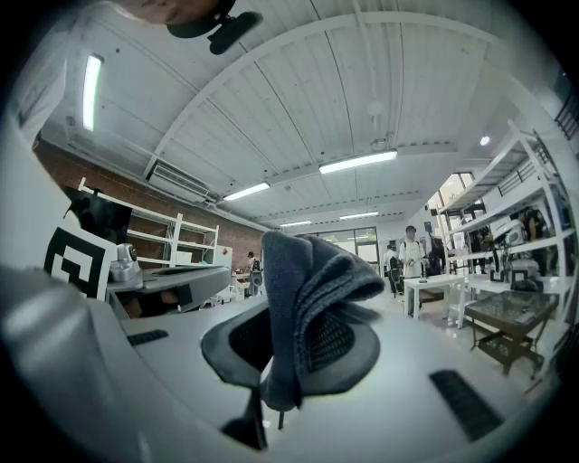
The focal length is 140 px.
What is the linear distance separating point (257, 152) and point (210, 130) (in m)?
0.827

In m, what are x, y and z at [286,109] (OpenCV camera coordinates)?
(-0.103, -1.478, 1.406)

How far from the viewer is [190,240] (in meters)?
3.032

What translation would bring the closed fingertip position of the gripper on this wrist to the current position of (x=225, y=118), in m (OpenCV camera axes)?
(-0.915, -1.521, 1.323)

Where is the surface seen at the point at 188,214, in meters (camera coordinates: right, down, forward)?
(-2.803, -0.331, 3.088)

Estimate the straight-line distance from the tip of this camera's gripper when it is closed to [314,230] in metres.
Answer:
6.093

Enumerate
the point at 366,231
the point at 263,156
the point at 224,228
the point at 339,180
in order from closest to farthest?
the point at 263,156 < the point at 339,180 < the point at 224,228 < the point at 366,231

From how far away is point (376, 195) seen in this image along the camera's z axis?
137.30 inches

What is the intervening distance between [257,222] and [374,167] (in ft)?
14.055

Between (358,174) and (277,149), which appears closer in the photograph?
(277,149)

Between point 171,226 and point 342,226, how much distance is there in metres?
5.920

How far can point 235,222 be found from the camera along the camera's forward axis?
4.554 metres

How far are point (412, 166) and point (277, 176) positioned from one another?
9.381 ft

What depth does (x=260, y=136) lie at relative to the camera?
1.799 m

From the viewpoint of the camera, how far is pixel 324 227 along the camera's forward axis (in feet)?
20.217

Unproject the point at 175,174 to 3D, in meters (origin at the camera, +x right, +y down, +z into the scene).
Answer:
(-2.438, -1.096, 2.187)

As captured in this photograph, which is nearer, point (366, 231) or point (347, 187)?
point (347, 187)

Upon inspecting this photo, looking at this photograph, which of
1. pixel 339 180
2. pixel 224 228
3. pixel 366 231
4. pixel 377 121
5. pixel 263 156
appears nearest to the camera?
pixel 377 121

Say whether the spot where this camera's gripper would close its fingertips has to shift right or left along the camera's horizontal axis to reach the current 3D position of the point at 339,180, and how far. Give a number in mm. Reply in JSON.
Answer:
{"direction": "right", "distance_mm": 1025}

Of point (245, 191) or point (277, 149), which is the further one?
point (245, 191)

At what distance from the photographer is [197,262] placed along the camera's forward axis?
311.6 cm

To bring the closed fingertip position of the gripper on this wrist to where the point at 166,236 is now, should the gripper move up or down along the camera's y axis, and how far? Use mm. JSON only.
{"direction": "down", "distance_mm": 156}

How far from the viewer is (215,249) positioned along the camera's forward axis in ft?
9.863

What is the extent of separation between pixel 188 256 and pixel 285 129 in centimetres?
298.3

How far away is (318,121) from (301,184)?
1640mm

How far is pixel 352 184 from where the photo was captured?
303.1 centimetres

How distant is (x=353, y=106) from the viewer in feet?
4.224
